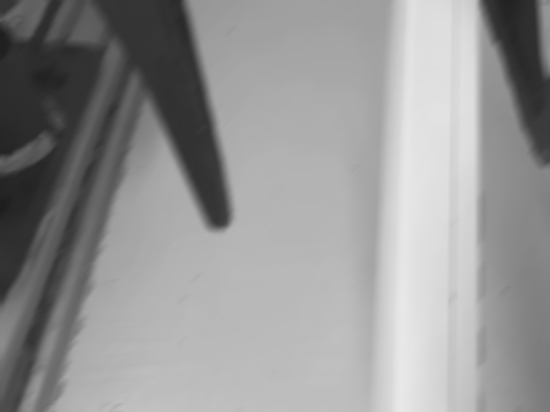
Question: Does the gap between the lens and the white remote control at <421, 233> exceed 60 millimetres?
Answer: Yes

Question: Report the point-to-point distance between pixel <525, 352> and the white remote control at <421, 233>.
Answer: Around 214 millimetres

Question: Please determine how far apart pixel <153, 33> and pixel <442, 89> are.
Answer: Around 55 millimetres

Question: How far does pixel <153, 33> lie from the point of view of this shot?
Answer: Around 102 millimetres

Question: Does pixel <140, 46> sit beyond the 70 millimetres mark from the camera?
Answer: Yes

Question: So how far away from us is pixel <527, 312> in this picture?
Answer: Around 255 millimetres

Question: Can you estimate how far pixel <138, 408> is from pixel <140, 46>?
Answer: Around 192 millimetres

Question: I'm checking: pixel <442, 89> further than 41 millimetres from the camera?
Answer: Yes

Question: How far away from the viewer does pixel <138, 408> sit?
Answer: Around 249 millimetres

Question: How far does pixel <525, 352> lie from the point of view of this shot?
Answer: Around 239 millimetres

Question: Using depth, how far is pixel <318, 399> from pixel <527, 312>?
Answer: Around 131 millimetres

